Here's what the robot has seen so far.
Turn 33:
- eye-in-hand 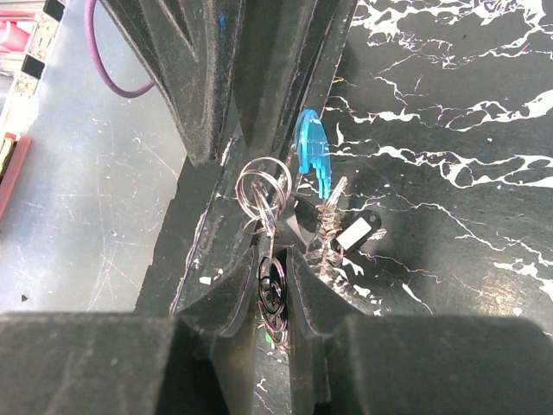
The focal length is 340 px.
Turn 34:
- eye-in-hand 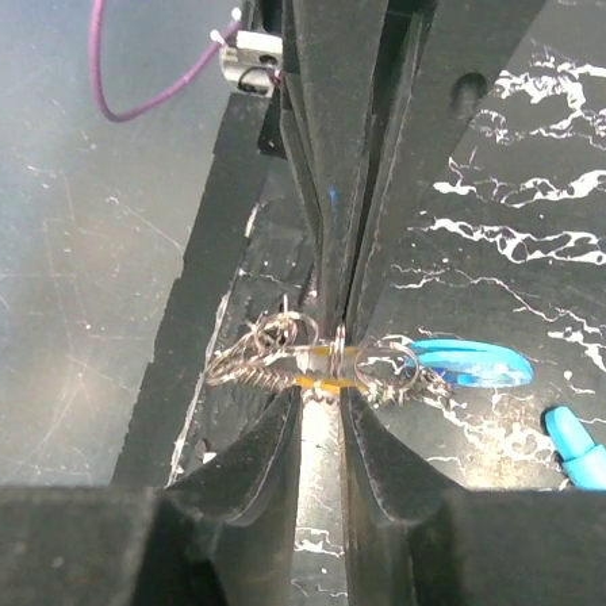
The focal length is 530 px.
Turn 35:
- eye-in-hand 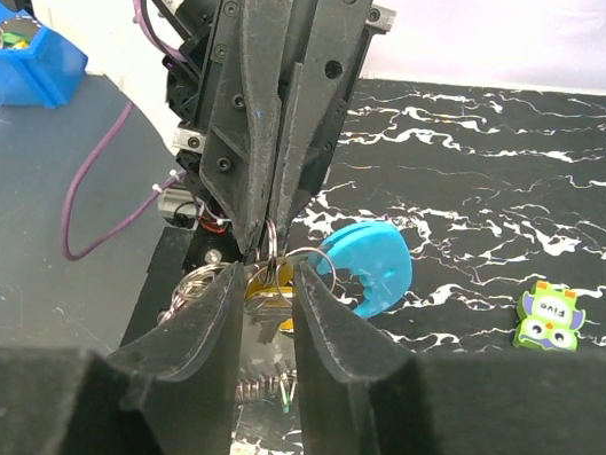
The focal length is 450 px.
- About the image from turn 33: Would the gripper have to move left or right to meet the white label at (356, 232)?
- That's right.
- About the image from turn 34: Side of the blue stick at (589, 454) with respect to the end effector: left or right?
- Right, that's it.
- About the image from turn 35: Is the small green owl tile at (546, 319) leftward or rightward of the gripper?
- Going by the photo, right.
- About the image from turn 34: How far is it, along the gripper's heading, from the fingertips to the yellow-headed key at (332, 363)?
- About 19 millimeters.
